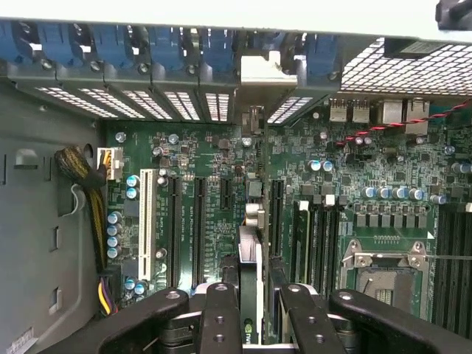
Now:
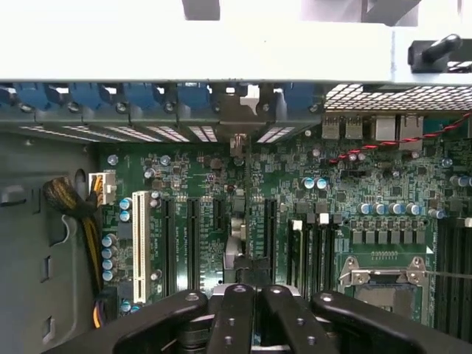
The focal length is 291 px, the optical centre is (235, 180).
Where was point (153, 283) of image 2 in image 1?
[158, 262]
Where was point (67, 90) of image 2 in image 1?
[90, 48]
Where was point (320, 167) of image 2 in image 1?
[326, 150]
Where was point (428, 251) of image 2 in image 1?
[429, 236]
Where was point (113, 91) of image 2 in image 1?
[136, 51]
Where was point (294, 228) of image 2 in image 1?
[300, 208]
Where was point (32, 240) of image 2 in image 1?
[43, 208]
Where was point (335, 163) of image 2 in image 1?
[342, 146]
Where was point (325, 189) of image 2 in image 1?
[331, 172]
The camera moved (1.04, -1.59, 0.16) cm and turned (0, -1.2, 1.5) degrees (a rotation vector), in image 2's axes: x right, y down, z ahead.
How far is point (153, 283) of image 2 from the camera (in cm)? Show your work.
Match in image 1: (158, 262)
Lens distortion: small
With the camera's turn undone = (158, 262) rotated by (0, 1.2, -1.5) degrees = (167, 263)
Disparity in y = 263 - 283 = -20 px
Pixels from centre = 263 - 180 = 83 px
Depth = (focal length × move down - pixels from centre × move ahead) / disparity = (291 × (-1.59) - 83 × 0.16) / (-20) = (-462.69 - 13.28) / (-20) = -475.97 / (-20) = 23.8 cm
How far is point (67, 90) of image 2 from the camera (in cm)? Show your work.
Match in image 1: (90, 48)
Lens distortion: small
With the camera's turn undone = (90, 48) rotated by (0, 1.2, -1.5) degrees = (94, 53)
Disparity in y = 53 - 90 = -37 px
Pixels from centre = 53 - 180 = -127 px
Depth = (focal length × move down - pixels from centre × move ahead) / disparity = (291 × (-1.59) - (-127) × 0.16) / (-37) = (-462.69 - (-20.32)) / (-37) = -442.37 / (-37) = 12.0 cm
